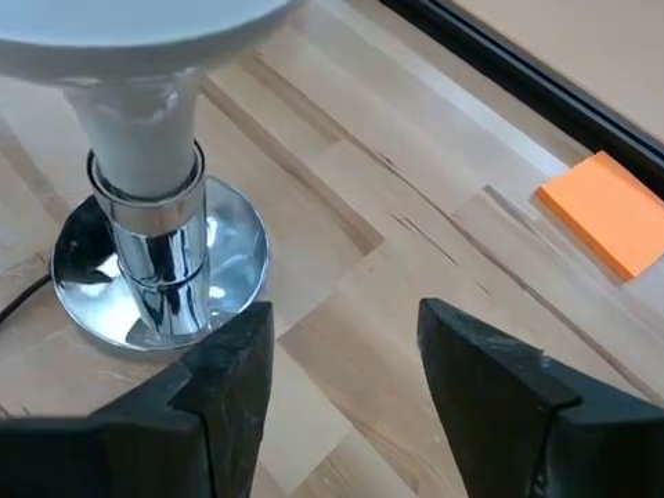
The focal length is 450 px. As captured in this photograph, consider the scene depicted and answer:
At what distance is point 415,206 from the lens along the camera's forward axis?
0.279 meters

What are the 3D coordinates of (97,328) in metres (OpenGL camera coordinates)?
(-0.104, -0.035, -0.195)

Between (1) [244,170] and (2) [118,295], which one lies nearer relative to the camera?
(2) [118,295]

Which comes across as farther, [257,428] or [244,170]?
[244,170]

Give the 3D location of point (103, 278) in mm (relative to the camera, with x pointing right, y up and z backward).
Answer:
(-108, -14, -207)

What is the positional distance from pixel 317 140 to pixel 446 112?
0.345ft

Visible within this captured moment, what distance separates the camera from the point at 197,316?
204 millimetres

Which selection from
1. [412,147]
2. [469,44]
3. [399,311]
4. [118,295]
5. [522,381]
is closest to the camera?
[522,381]

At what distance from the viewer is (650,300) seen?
27.9cm

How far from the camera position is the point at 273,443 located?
192 mm

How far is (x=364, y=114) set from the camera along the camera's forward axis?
0.315 metres

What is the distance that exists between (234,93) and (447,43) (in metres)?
0.189

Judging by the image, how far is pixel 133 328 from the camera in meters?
0.199

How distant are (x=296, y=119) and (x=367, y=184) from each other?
6.6 cm

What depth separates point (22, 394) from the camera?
0.593 ft

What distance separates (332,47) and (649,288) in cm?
27.0

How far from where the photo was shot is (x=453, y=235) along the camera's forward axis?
0.273m

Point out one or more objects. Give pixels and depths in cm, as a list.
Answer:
- shiny chrome collar [155, 263]: 17.0 cm
